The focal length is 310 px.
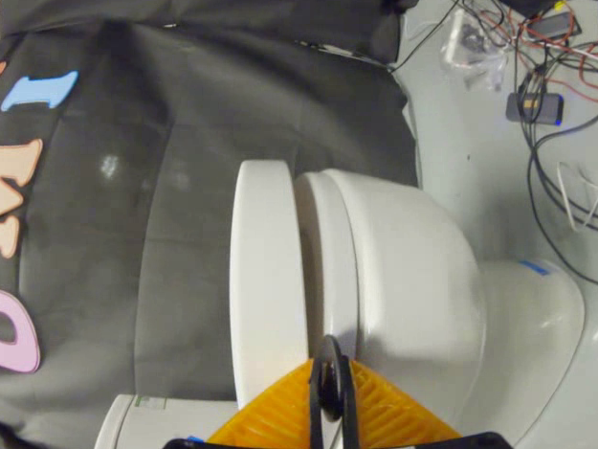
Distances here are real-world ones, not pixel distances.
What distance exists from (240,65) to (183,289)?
2.185 ft

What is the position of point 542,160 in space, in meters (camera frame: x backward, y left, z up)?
(-0.329, -0.332, 0.110)

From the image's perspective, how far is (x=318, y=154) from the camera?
2.516 ft

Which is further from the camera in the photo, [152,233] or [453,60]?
[152,233]

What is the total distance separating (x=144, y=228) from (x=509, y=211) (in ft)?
2.304

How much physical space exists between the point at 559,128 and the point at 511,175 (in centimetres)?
12.9

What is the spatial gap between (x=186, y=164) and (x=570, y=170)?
0.727 metres

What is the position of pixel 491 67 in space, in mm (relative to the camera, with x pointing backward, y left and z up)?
(-401, -318, 322)

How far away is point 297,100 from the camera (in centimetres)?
76.4

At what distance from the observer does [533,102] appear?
31.6cm

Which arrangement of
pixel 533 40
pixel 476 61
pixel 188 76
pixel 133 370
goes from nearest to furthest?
pixel 533 40
pixel 476 61
pixel 133 370
pixel 188 76

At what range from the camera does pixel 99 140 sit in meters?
0.629

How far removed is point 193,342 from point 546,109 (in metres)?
0.790

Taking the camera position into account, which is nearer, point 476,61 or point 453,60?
point 476,61

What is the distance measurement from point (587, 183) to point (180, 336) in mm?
770

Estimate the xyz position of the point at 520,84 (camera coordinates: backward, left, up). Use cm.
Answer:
(-33.4, -31.8, 24.9)

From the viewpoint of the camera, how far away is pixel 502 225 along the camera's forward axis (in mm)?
426

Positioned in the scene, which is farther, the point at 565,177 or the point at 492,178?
the point at 492,178

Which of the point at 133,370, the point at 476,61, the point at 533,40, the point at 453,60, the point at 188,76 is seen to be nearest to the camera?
the point at 533,40

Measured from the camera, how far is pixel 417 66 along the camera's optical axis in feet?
2.311

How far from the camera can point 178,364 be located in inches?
22.92

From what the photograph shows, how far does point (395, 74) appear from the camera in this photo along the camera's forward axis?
2.796 feet

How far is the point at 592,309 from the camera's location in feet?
0.733
